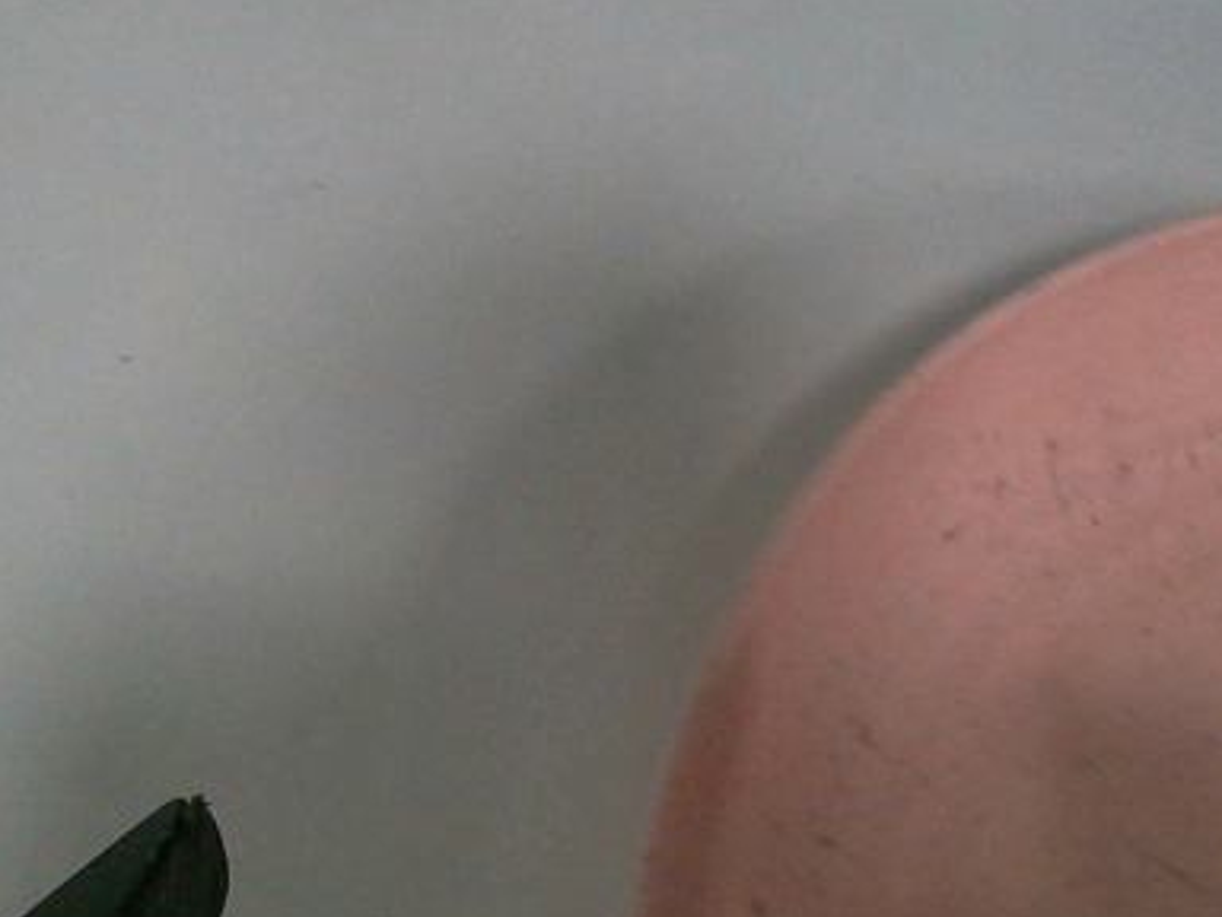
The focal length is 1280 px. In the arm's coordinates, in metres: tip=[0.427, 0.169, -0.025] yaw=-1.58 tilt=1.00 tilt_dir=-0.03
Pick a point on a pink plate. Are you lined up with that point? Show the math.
Pink plate: at (1172, 753)
Going straight down, the gripper lands at: (664, 904)
Error right in the image: about 0.067 m
Error up in the image: about 0.024 m
Image right, in the arm's axes = (cos(yaw), sin(yaw)) = (cos(-1.58), sin(-1.58)) = (-0.009, -1.000)
Image up, in the arm's axes = (-sin(yaw), cos(yaw)) = (1.000, -0.009)
Move = error right * image right + error up * image up = 0.067 * (-0.009, -1.000) + 0.024 * (1.000, -0.009) = (0.023, -0.067) m
Goal = tip + move = (0.427, 0.169) + (0.023, -0.067) = (0.450, 0.102) m
Distance to move = sqrt(0.023^2 + (-0.067)^2) = 0.071 m
Lined up (within 0.02 m)? 0.071 >= 0.02, so no
